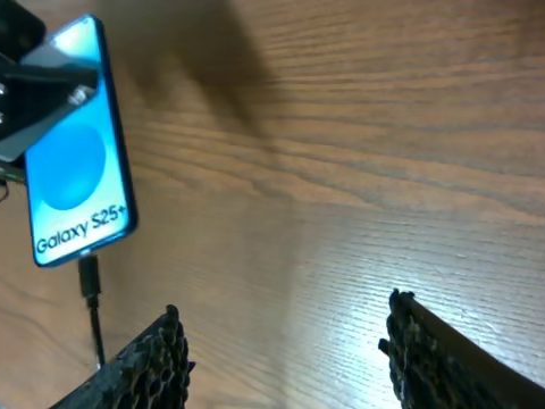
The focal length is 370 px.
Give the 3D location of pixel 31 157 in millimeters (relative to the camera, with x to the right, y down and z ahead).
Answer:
(-155, -30, 235)

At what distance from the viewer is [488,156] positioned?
21.0 centimetres

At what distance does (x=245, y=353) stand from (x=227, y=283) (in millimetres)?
65

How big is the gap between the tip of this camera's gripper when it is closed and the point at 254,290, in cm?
22.6

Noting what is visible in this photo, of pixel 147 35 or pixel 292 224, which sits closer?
pixel 292 224

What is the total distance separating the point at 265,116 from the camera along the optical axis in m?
0.292

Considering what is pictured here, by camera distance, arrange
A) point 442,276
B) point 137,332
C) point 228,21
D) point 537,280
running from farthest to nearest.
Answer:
point 137,332 > point 228,21 > point 442,276 > point 537,280

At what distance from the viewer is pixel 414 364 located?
77 millimetres

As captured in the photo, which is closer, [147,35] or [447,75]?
[447,75]

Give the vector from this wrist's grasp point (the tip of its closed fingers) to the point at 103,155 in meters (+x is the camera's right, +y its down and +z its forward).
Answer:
(-0.098, -0.063, 0.119)

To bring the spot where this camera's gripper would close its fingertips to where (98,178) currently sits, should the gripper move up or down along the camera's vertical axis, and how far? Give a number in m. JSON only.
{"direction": "up", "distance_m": 0.049}

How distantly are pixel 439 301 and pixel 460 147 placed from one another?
97 millimetres

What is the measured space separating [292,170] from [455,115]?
11.8 cm

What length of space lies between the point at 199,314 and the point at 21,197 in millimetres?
379

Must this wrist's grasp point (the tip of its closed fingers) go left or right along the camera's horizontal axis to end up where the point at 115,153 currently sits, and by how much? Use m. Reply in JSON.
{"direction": "left", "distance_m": 0.090}

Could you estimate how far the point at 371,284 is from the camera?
0.845 feet

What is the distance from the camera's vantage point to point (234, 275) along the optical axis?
1.075 feet

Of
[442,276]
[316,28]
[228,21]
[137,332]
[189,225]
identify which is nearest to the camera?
[442,276]

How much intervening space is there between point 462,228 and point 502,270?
0.032m

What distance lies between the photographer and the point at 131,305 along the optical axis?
42.1cm

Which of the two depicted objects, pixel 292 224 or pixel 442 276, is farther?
pixel 292 224

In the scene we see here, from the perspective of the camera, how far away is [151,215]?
0.383 m

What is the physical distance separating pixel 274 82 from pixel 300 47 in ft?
0.106

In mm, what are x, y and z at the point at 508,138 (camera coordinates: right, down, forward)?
(132, -37, 204)

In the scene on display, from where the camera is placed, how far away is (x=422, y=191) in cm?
23.2

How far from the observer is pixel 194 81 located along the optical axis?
1.082 feet

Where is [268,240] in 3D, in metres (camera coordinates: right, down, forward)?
(-0.003, 0.029, 0.303)
